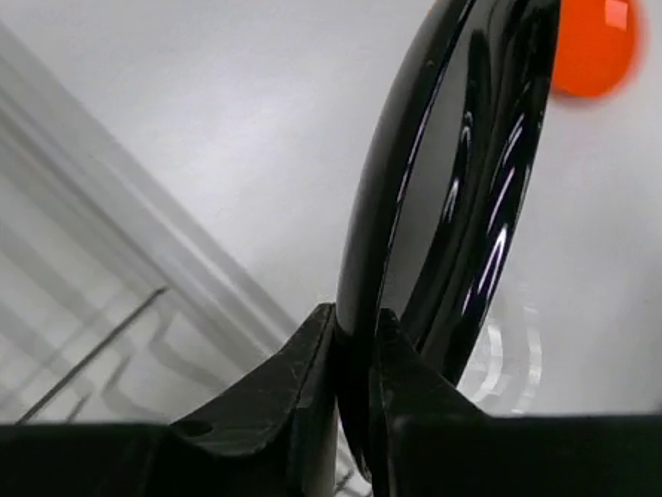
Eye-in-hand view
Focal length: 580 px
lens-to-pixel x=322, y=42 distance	422 mm
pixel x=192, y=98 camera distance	389 mm
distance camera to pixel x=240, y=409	83 mm
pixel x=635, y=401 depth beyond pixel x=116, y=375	127 mm
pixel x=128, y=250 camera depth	369 mm
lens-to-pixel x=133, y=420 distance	362 mm
